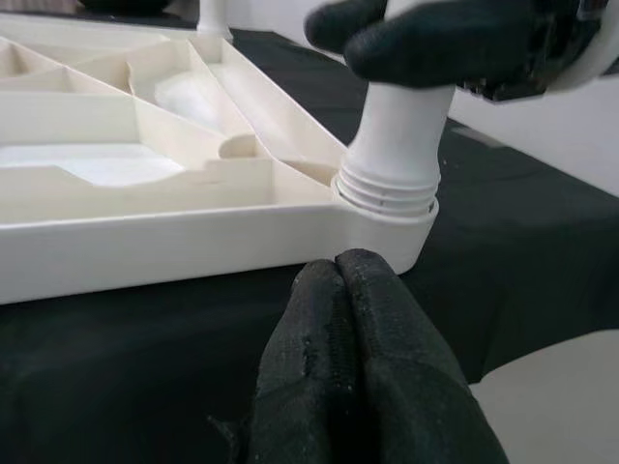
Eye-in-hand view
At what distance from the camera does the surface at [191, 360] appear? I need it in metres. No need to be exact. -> Roughly 0.16 m.
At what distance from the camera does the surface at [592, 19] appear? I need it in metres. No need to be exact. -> Roughly 0.12 m.
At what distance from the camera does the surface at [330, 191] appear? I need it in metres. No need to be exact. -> Roughly 0.19 m.
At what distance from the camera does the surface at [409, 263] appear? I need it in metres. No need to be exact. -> Roughly 0.20 m.
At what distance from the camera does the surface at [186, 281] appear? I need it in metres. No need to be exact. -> Roughly 0.18 m.
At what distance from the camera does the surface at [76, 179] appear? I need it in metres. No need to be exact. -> Roughly 0.17 m.
